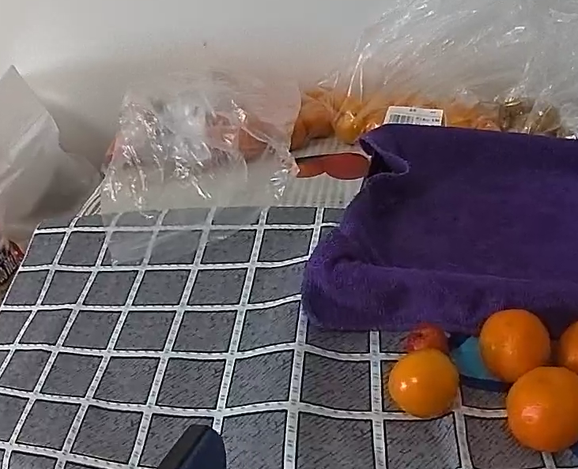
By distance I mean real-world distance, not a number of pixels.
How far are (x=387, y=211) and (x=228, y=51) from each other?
32.4cm

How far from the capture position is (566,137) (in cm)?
37.7

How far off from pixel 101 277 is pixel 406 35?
0.364 m

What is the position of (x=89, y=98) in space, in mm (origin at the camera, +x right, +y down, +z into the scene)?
(-282, -190, 617)

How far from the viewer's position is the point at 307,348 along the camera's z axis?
0.262 meters

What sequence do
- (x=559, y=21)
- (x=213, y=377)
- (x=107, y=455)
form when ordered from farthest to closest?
(x=559, y=21) > (x=213, y=377) > (x=107, y=455)

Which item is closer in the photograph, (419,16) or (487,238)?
(487,238)

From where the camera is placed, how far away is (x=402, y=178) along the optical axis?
1.173 feet

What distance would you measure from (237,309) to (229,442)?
0.096m

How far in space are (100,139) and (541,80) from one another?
1.847ft

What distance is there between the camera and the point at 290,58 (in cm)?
54.8

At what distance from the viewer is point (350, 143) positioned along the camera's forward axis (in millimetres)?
485

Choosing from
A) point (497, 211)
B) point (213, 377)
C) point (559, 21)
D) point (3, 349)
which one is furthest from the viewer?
point (559, 21)

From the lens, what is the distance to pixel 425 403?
8.34 inches

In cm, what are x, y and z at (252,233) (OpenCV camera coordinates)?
(-2.7, -0.1, 36.0)

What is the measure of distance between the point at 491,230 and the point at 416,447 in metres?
0.184

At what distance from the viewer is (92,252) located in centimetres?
37.0

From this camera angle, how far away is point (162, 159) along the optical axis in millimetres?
412

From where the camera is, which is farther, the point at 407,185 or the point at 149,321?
the point at 407,185

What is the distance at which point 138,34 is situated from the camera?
1.837ft

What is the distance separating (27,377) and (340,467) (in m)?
0.213

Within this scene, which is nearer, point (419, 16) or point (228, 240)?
point (228, 240)

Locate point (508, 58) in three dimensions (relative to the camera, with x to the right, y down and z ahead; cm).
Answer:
(22.0, -19.5, 45.4)
